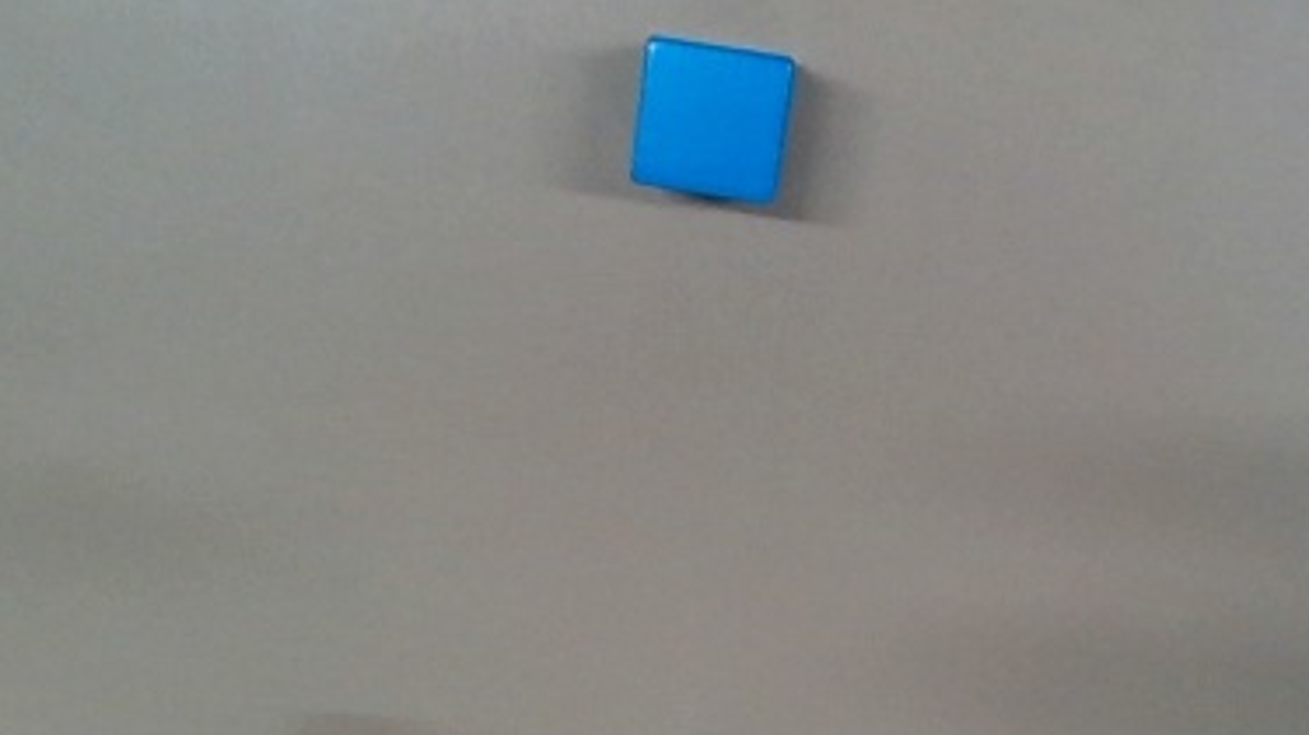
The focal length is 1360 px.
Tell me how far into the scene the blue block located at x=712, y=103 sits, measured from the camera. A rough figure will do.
~45 cm
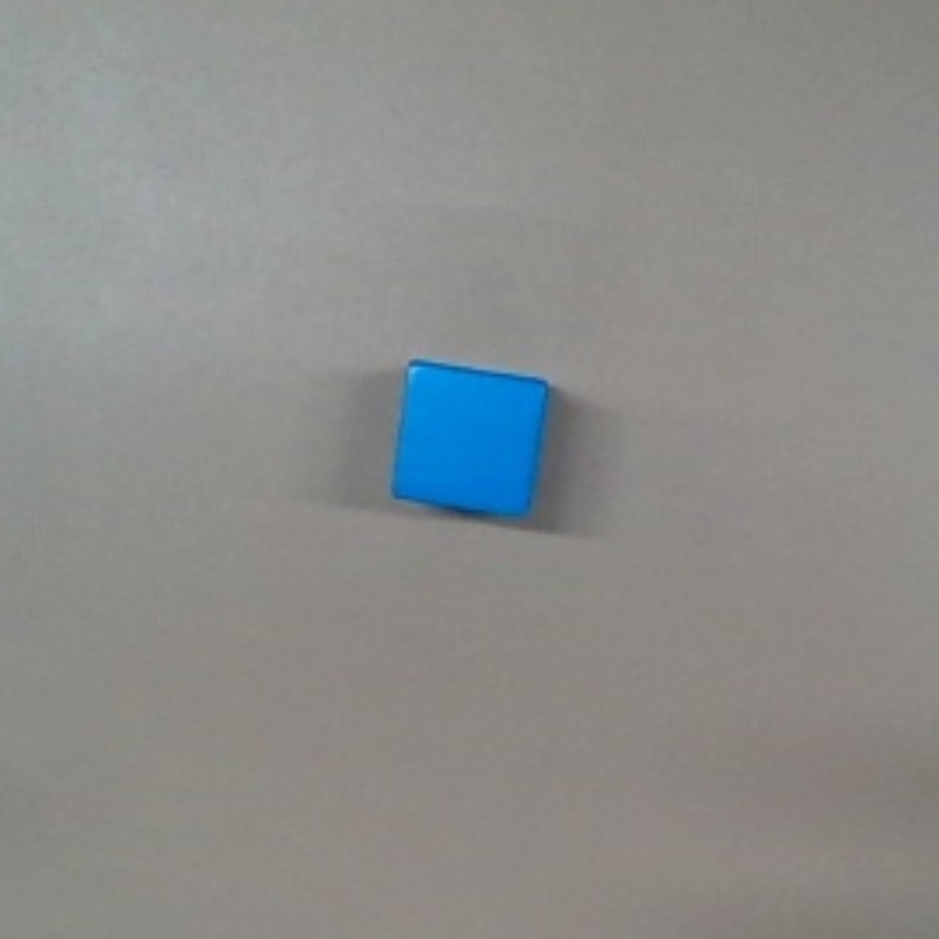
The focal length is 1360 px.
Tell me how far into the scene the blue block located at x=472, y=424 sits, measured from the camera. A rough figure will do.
~48 cm
